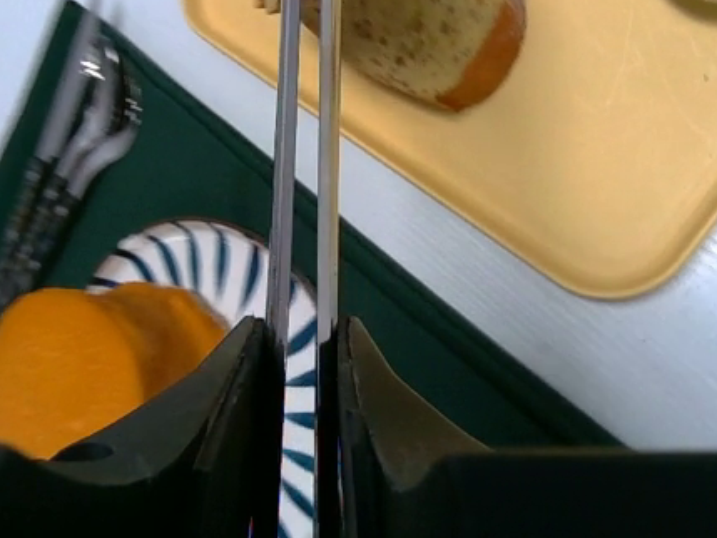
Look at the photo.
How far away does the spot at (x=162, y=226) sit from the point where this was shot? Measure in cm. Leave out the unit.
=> 36.8
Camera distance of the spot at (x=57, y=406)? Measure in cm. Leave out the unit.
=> 29.5
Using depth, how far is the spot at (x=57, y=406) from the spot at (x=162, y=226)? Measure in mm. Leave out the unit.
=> 117
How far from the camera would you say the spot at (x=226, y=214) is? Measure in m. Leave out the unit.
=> 0.351
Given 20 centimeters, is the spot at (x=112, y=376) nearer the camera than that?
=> No.
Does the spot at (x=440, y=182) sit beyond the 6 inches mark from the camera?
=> Yes.
